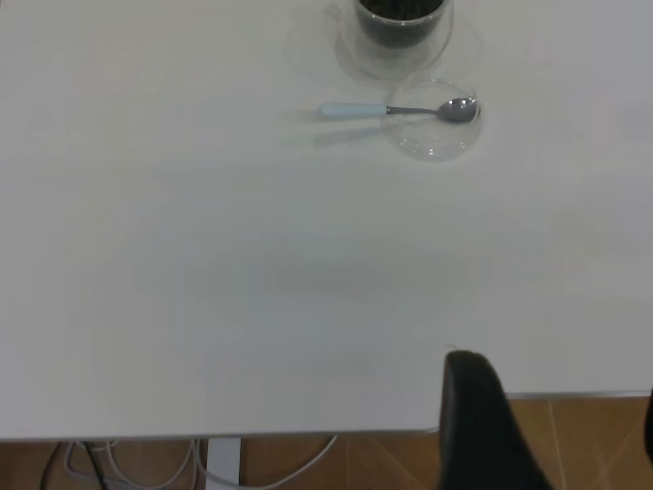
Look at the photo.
the spoon at pixel (398, 108) range from camera (centimeters): 56.3
the spot at (16, 353) depth (from camera) (centimeters): 47.8
distance from camera to the spot at (292, 99) (centimeters): 57.5
the spot at (398, 308) distance from lens (centimeters): 49.2
the spot at (510, 146) observed depth (centimeters): 54.8
camera-nearest of the spot at (569, 34) and the spot at (95, 373): spot at (95, 373)
camera range to the spot at (118, 242) (centimeters): 51.7
